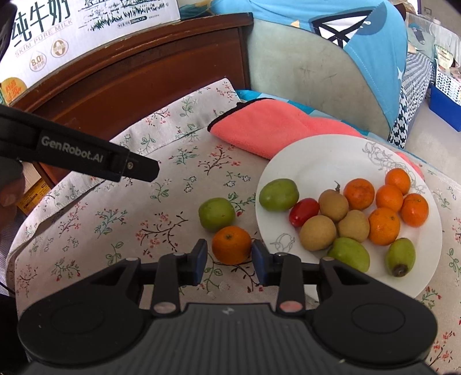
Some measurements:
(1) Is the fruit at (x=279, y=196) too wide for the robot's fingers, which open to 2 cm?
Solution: yes
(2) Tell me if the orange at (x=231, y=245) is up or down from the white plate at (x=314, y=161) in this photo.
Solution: down
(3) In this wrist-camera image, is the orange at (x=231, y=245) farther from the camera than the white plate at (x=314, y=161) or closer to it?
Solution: closer
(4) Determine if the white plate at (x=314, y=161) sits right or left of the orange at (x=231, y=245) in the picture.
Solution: right
